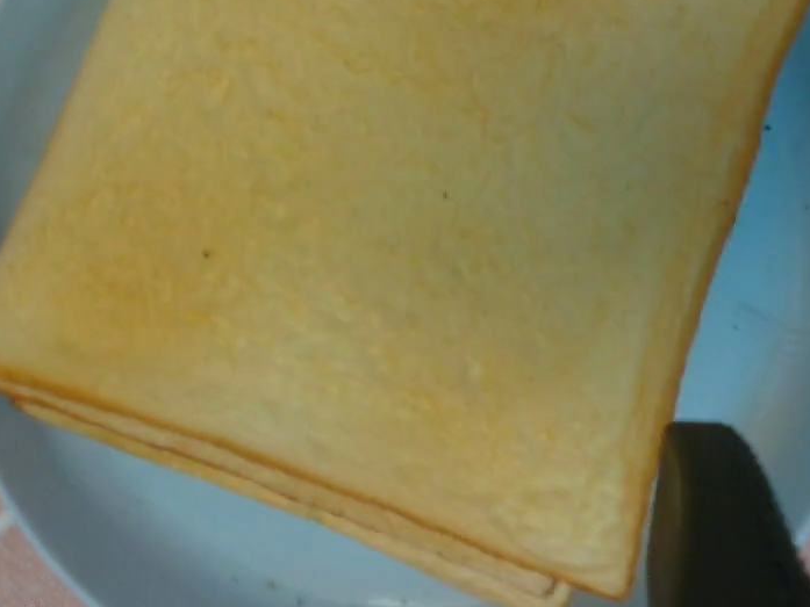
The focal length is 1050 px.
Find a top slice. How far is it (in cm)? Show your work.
Position in the image: (357, 259)
Opposite edges: (88, 55), (715, 259)
Span in pixels = sqrt((715 - 88)^2 + (259 - 55)^2) = 659 px
Real span ≈ 12.6 cm
Depth = focal length * real span / span in pixels = 1050 * 12.6 / 659 = 20.1 cm
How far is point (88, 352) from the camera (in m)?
0.192
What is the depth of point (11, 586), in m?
0.234
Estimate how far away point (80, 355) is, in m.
0.192
